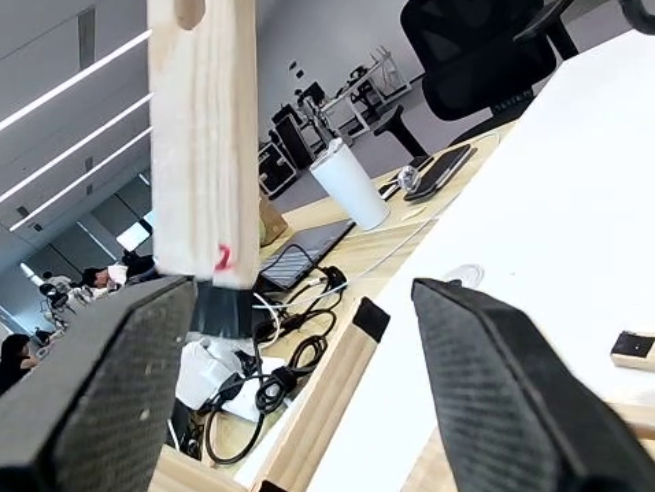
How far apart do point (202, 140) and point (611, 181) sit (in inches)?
18.77

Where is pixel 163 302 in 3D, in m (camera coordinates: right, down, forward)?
(-0.033, 0.011, 0.081)

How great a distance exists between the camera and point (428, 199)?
797mm

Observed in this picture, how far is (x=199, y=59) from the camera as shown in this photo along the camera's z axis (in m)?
0.145

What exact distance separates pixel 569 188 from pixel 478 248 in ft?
0.387

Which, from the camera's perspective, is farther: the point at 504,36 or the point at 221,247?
the point at 504,36

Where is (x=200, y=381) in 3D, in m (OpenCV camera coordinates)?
(-0.190, 0.203, 0.599)

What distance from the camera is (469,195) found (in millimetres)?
685

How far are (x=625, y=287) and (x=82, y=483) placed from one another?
40.0 cm

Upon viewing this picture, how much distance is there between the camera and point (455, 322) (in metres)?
0.079

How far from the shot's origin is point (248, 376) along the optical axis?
0.589 m

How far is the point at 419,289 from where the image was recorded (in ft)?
0.323

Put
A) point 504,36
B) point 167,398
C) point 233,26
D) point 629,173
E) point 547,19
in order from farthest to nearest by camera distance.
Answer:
point 504,36
point 547,19
point 629,173
point 233,26
point 167,398

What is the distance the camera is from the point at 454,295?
84 mm

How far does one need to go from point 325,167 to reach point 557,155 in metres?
0.379

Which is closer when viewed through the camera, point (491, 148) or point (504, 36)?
point (491, 148)

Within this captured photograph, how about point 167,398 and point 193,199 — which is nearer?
point 167,398

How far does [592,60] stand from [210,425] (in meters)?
0.904

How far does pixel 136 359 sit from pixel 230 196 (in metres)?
0.084

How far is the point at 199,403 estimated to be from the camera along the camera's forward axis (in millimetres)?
601

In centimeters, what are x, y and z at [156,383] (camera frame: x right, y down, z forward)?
(-3.3, 2.6, 7.7)

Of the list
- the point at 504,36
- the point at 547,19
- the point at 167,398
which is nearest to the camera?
the point at 167,398

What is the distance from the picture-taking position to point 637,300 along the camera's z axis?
32.8cm
